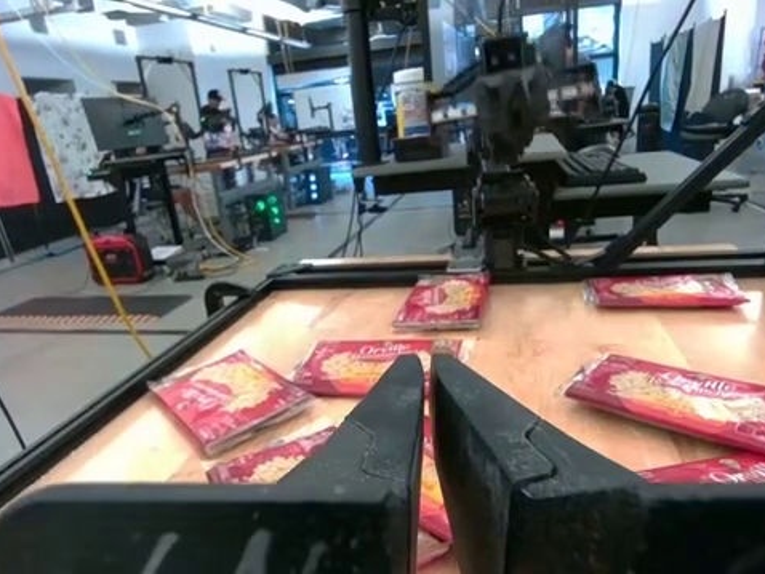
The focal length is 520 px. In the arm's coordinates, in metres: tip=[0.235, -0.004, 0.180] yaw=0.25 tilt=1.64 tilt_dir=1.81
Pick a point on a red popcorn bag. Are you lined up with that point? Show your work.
Red popcorn bag: at (760, 419)
Where the gripper would land if lowered vertically: below the image
Offset right in the image ≈ 0.240 m
Offset up in the image ≈ 0.224 m
Image right, in the arm's axes = (cos(yaw), sin(yaw)) = (cos(0.25), sin(0.25)) = (0.969, 0.247)
Image up, in the arm's axes = (-sin(yaw), cos(yaw)) = (-0.247, 0.969)
Move = offset right × image right + offset up × image up = 0.240 × (0.969, 0.247) + 0.224 × (-0.247, 0.969) = (0.177, 0.276) m
Target = tip + move = (0.235, -0.004) + (0.177, 0.276) = (0.412, 0.272) m
Distance to move = √(0.177² + 0.276²) = 0.328 m
Lined up (within 0.02 m)? 0.328 ≥ 0.02, so no
